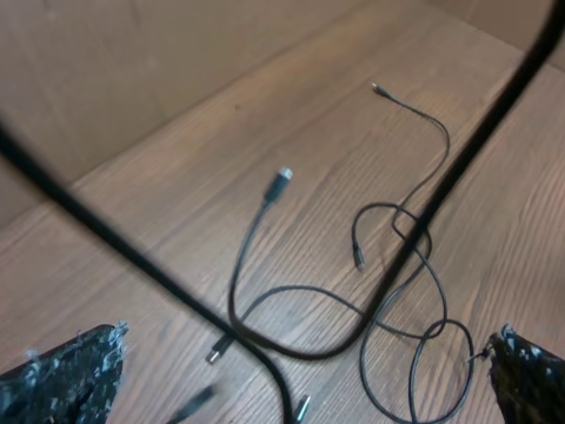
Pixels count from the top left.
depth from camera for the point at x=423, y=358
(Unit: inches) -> 18.3
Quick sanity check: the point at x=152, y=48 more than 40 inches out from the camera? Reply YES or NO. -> NO.
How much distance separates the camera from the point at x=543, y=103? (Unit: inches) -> 29.9
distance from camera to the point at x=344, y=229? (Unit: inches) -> 22.1
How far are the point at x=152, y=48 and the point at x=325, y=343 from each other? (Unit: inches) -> 18.2
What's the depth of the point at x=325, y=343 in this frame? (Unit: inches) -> 18.5
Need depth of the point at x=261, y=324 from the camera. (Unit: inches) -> 18.8
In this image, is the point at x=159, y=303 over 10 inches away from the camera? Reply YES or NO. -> YES.
